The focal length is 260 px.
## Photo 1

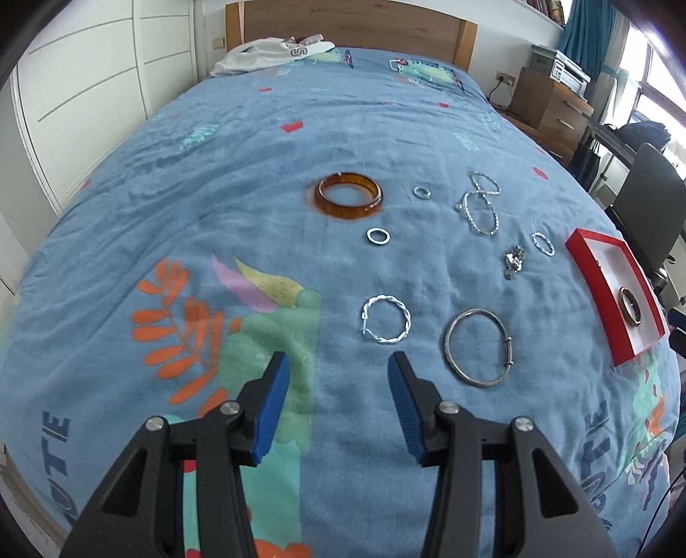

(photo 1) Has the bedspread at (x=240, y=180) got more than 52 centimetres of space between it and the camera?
No.
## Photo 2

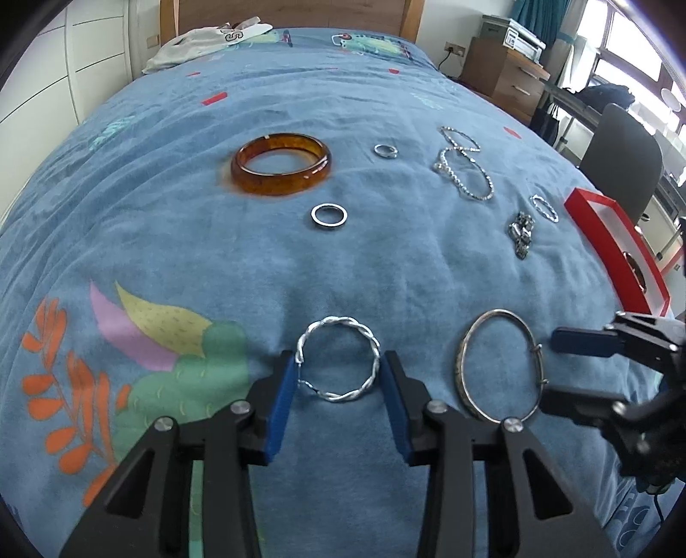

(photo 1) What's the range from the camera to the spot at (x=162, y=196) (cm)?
27.1 centimetres.
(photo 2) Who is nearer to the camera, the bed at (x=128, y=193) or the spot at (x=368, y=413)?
The spot at (x=368, y=413).
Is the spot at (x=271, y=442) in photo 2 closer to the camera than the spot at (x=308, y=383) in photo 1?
Yes.
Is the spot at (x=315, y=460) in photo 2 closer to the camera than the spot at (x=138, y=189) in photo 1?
Yes.
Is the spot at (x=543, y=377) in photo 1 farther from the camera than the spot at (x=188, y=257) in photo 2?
Yes.
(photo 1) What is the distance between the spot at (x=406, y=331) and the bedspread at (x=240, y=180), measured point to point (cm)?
24.8 centimetres.
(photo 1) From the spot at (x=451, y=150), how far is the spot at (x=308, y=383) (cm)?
43.8 centimetres.
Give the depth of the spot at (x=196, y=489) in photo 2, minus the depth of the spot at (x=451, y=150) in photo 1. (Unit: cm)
-31.4 centimetres.
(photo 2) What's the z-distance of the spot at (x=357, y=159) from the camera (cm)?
19.0 centimetres.
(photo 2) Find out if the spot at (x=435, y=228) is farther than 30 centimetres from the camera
No.
